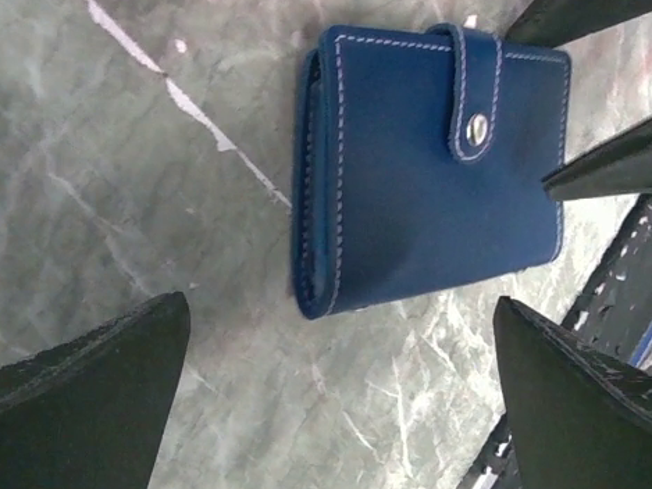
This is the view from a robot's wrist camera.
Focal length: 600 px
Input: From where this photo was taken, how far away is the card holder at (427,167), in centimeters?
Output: I'd say 17.0 centimeters.
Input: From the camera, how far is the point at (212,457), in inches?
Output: Estimated at 6.8 inches.
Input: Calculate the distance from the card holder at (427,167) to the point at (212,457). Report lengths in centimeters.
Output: About 10.3 centimeters apart.
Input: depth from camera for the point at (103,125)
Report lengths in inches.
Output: Around 5.4 inches.
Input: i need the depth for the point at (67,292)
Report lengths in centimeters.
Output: About 14.1 centimeters from the camera.
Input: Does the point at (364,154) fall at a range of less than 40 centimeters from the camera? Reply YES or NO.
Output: YES.
